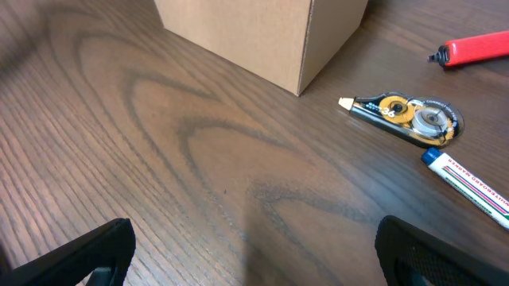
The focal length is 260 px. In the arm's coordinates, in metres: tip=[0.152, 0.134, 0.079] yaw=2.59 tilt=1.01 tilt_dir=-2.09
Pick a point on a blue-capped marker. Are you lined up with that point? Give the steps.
Blue-capped marker: pixel (467, 183)
Spot straight below the gripper: (259, 268)
Gap right in the image ≈ 0.149 m
Gap up in the image ≈ 0.053 m
Image right, in the arm's axes = (cos(yaw), sin(yaw)) = (cos(2.59), sin(2.59)) = (-0.852, 0.524)
Image up, in the arm's axes = (-sin(yaw), cos(yaw)) = (-0.524, -0.852)
Move = gap right × image right + gap up × image up = 0.149 × (-0.852, 0.524) + 0.053 × (-0.524, -0.852) = (-0.155, 0.033) m
Goal = tip + move = (0.152, 0.134) + (-0.155, 0.033) = (-0.003, 0.167) m
Distance to move = √((-0.155)² + 0.033²) = 0.158 m
Lined up (within 0.02 m)? 0.158 ≥ 0.02, so no
